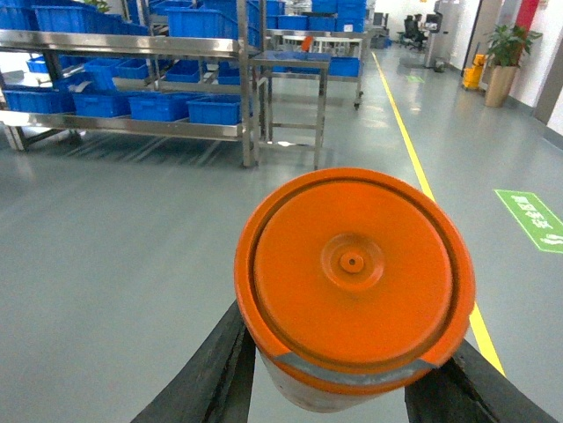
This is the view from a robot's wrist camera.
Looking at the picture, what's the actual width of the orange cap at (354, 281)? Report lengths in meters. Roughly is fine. 0.04m.
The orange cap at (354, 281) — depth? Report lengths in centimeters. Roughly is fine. 7cm.
